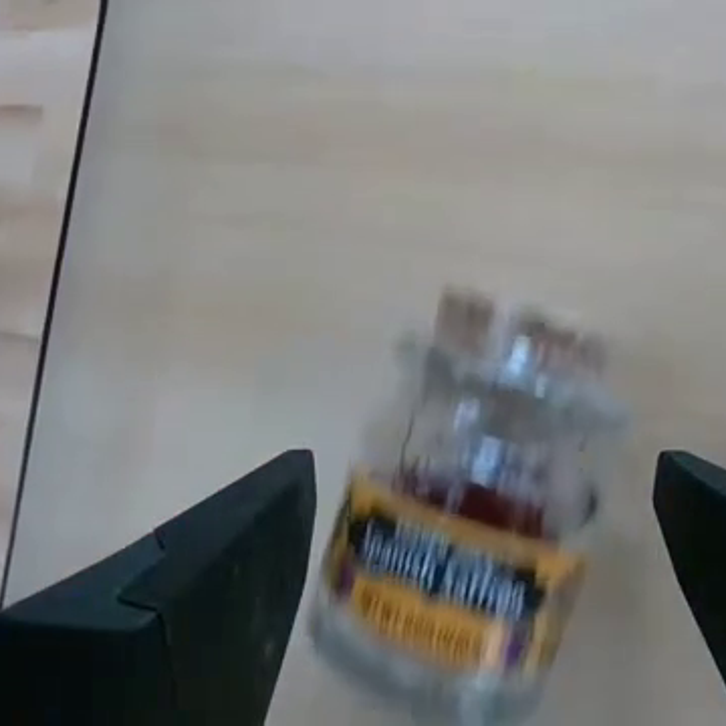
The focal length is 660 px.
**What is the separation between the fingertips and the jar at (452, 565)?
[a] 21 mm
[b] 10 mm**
[a]

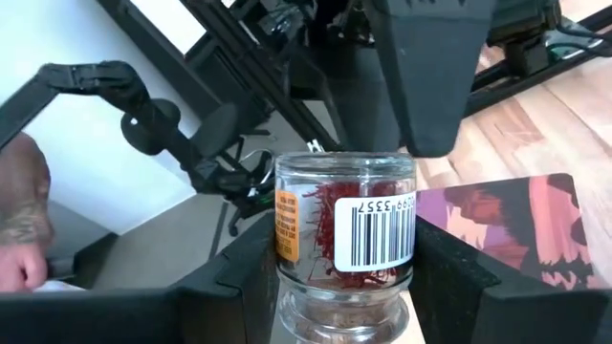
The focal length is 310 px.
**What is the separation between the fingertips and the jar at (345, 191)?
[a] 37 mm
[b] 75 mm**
[a]

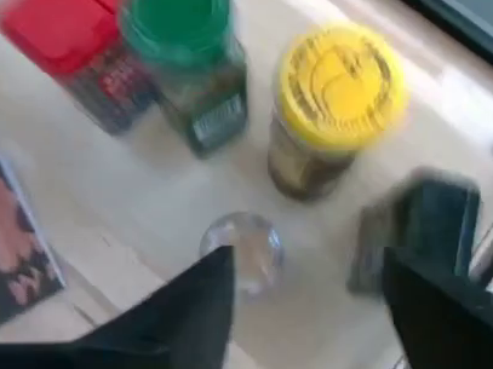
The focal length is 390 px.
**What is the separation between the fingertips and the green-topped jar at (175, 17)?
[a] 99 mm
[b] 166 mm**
[a]

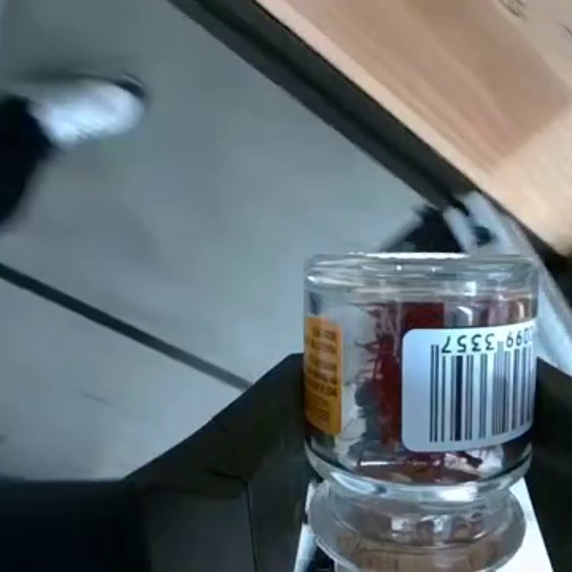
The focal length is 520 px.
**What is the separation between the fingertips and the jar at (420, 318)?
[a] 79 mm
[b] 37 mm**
[b]

